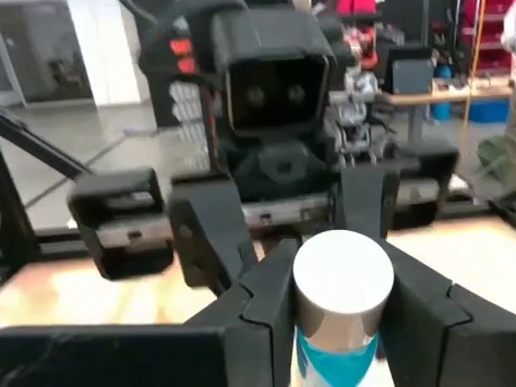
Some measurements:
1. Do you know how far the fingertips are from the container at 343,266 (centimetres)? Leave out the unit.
2.4
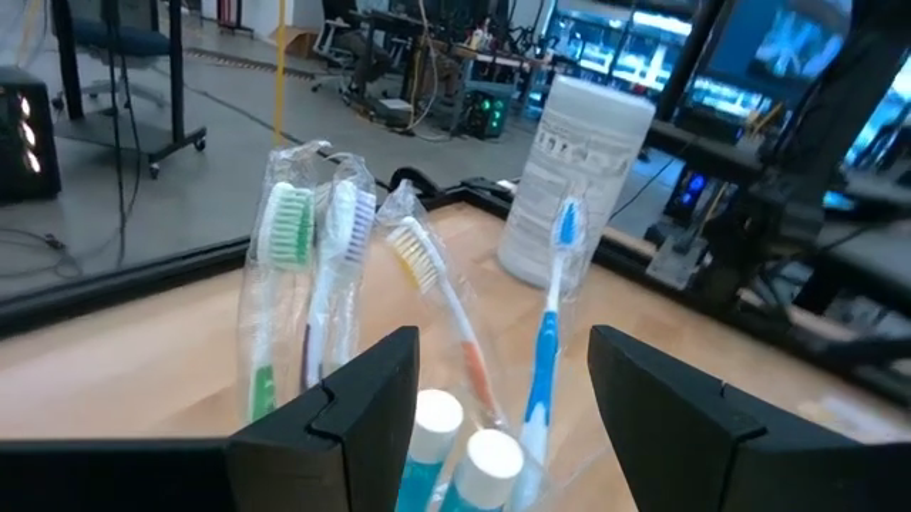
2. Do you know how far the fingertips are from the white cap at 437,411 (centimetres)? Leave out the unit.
8.4
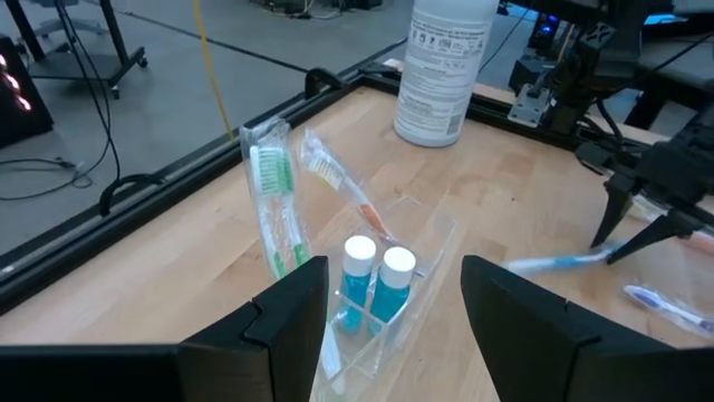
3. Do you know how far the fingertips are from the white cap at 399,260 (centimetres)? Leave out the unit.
13.4
